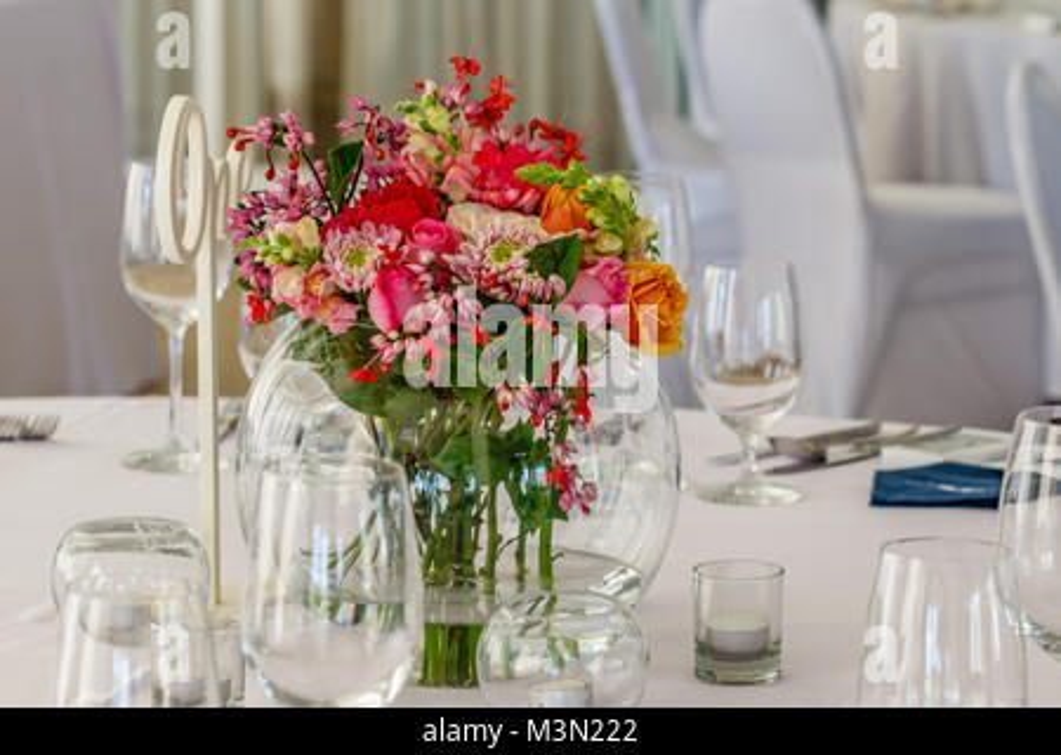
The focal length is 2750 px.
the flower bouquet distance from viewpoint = 1.5 meters
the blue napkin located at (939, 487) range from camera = 1.9 meters
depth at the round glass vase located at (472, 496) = 1.5 meters
